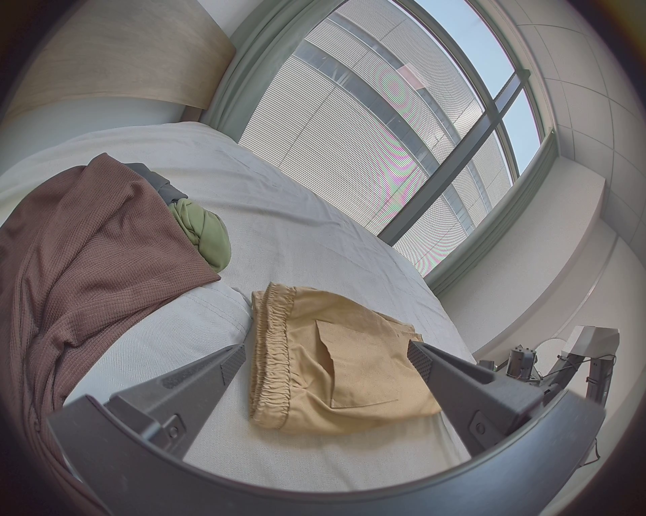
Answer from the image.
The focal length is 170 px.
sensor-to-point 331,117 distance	0.89 m.
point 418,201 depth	1.28 m.
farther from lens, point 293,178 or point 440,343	Point 293,178.
